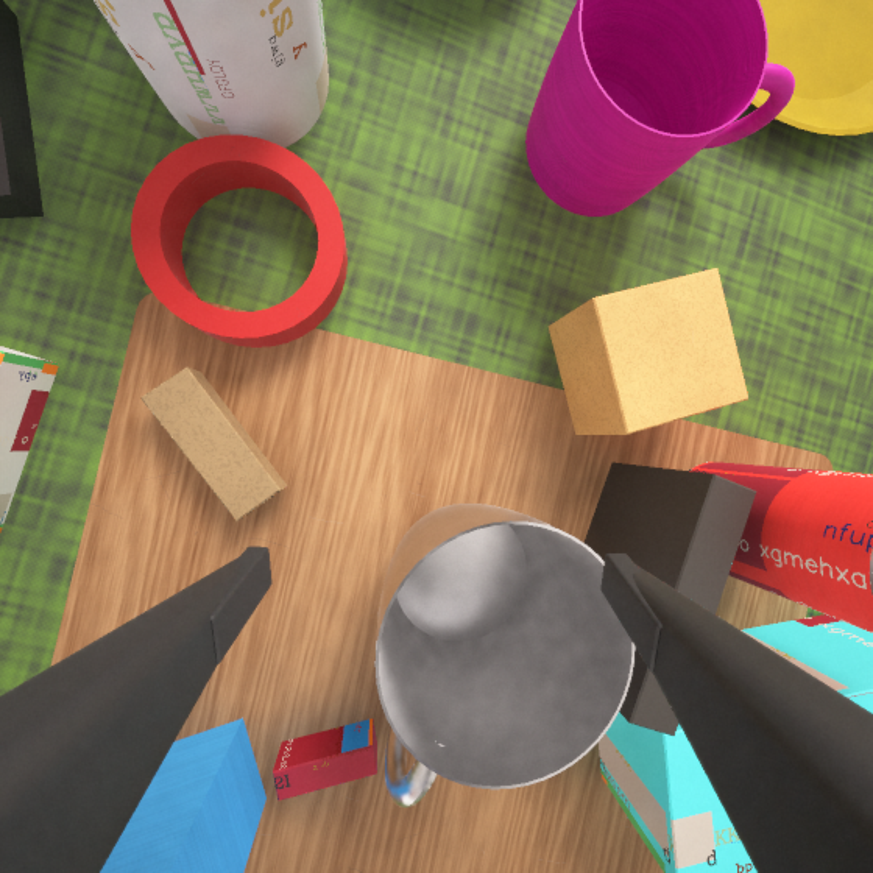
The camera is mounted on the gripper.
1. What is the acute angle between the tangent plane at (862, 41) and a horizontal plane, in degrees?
0°.
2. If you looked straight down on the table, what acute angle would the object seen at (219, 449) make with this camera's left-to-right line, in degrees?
54°.
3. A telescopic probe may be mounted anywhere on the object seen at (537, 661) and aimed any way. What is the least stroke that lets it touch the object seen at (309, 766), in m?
0.019 metres.
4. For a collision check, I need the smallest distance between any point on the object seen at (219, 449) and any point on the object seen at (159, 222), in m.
0.020 metres.
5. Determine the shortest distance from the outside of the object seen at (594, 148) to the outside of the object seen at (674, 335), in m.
0.055 metres.
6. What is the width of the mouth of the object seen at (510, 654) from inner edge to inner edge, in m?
0.098 metres.
